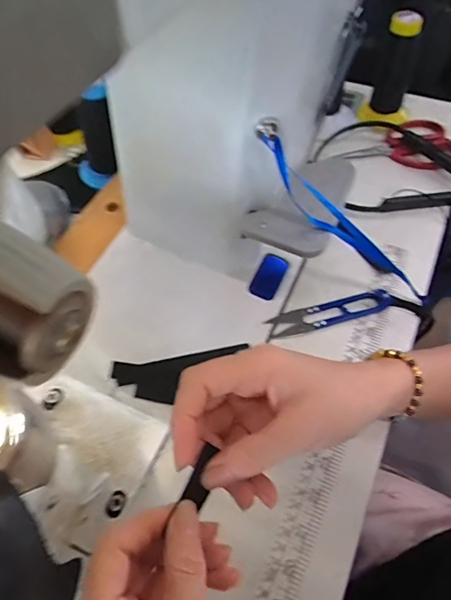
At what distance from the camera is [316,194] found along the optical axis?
324 millimetres

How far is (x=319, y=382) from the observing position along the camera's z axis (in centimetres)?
24.4

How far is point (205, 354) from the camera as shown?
1.321ft

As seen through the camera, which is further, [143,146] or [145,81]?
[143,146]

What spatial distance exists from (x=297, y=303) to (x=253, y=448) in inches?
9.48

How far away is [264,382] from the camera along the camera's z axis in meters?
0.235

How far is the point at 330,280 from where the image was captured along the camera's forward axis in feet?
1.496

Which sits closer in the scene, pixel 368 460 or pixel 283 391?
pixel 283 391

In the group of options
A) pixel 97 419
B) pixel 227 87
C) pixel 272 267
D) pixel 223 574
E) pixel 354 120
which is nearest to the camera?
pixel 223 574

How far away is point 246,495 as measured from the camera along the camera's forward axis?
0.240 m

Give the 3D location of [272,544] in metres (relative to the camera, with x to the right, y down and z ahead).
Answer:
(0.034, 0.175, 0.323)

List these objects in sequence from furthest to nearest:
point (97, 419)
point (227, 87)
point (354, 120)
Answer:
1. point (354, 120)
2. point (97, 419)
3. point (227, 87)

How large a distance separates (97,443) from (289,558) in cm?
16.4

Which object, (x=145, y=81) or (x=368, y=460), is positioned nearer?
(x=145, y=81)

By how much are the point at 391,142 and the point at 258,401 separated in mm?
469

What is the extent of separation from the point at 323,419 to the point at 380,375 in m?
0.057

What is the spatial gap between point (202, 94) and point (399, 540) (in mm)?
482

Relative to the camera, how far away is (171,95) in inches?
11.18

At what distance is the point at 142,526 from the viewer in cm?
21.6

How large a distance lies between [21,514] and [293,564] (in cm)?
21.2

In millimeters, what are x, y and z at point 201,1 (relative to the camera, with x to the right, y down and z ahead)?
(-12, -153, 231)

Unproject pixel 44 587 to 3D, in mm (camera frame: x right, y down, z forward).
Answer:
(-77, 123, 196)

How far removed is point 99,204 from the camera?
502 millimetres
